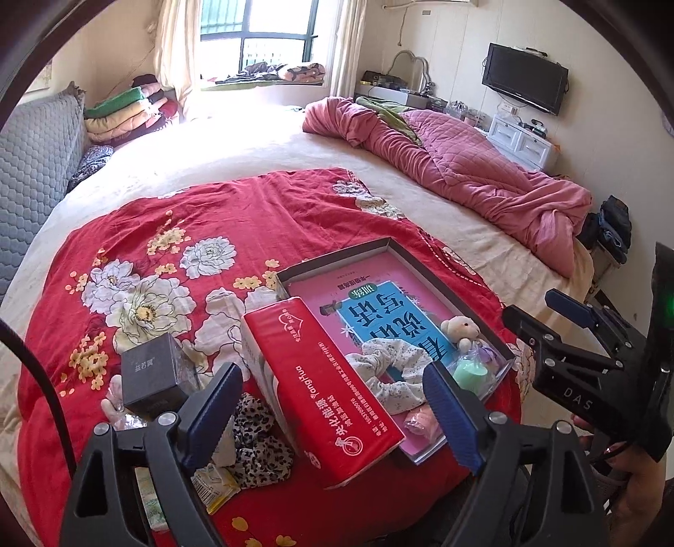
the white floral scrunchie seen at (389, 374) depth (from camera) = 0.29 m
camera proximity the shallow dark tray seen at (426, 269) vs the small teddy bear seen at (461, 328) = The small teddy bear
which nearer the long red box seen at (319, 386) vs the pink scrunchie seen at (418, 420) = The long red box
